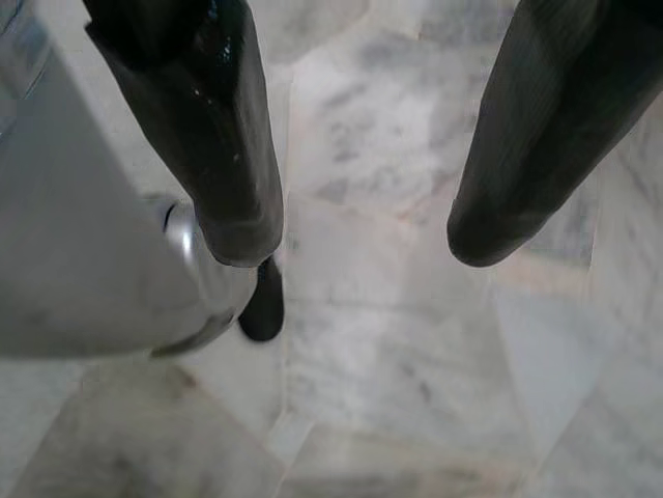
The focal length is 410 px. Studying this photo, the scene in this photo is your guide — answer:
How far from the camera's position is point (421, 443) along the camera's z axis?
59.2 centimetres

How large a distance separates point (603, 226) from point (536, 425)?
33.7cm

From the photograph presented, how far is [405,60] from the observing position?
658 millimetres

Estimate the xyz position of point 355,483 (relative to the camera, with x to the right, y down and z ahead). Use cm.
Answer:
(3.1, 32.6, 57.6)

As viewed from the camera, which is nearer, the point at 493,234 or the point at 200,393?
the point at 493,234

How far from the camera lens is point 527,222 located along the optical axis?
0.259 feet

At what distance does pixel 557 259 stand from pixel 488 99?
656 millimetres

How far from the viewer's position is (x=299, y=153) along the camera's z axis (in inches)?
24.52

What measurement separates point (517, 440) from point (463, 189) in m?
0.638

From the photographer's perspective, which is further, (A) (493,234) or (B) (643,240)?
(B) (643,240)

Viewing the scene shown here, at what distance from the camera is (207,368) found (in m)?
0.575

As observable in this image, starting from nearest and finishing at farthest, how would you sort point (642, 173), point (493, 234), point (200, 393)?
1. point (493, 234)
2. point (200, 393)
3. point (642, 173)

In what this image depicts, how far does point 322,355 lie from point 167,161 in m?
0.556

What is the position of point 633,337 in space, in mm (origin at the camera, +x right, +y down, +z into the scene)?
(476, 133, 642)

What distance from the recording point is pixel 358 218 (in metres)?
0.622

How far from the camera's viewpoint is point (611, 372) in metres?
0.632

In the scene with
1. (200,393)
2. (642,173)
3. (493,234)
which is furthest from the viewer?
(642,173)

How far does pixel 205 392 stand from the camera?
0.571 m

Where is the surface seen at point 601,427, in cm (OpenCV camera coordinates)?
(41.0, 26.7, 62.0)

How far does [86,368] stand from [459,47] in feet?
2.469

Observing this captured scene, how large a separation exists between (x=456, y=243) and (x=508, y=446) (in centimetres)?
62.2

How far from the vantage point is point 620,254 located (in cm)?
65.8
